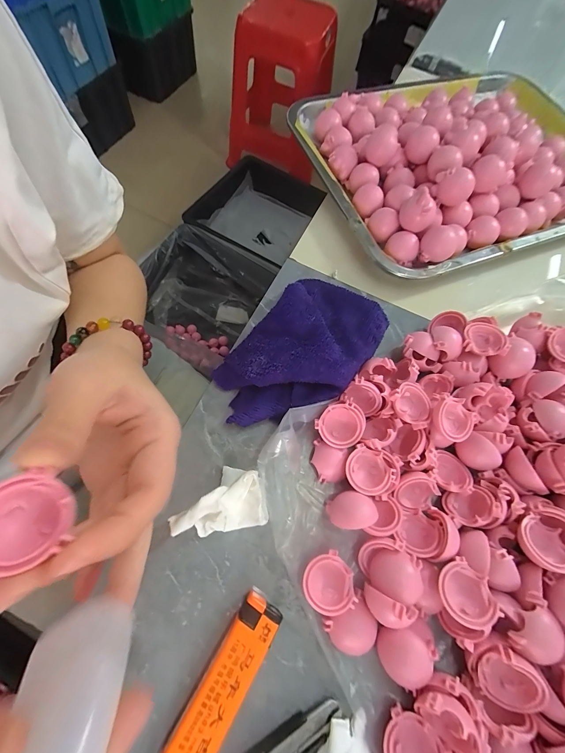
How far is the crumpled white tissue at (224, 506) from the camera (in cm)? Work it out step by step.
Endpoints: (168, 523), (265, 504)
Actual size ≈ 6.2 cm
Size in the image = √((265 - 168)² + (523 - 504)²) = 99 px
Focal length ≈ 300 px
Distance from the camera = focal length · actual size / size in the image = 300 · 6.2 / 99 = 18.8 cm
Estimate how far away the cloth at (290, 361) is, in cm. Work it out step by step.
Endpoints: (357, 293), (240, 426)
Actual size ≈ 13.2 cm
Size in the image = √((357 - 240)² + (426 - 293)²) = 177 px
Distance from the camera = focal length · actual size / size in the image = 300 · 13.2 / 177 = 22.4 cm
